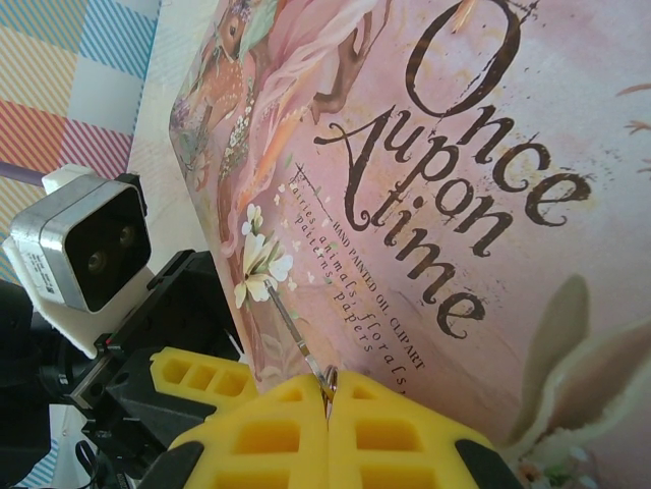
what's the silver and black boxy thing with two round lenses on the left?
a camera
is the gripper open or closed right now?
it's closed, with its yellow fingers pinched around something thin and metal.
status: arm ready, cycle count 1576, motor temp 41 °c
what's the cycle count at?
1576 cycles
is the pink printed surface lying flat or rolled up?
it's lying flat.
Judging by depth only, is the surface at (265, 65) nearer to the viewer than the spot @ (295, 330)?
no
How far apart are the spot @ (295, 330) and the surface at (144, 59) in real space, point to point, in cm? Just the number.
63.2
